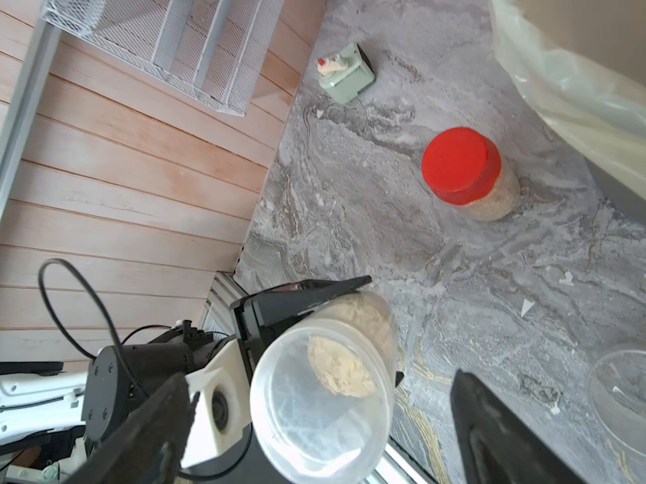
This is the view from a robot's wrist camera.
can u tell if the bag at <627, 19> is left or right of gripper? Right.
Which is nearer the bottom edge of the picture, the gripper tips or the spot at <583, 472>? The spot at <583, 472>.
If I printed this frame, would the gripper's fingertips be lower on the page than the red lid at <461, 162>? Yes.
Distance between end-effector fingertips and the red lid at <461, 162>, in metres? 0.263m.
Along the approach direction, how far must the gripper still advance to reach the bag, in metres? 0.187m.
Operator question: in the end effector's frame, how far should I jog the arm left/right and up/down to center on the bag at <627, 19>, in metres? 0.205m to the right; 0.102m up.
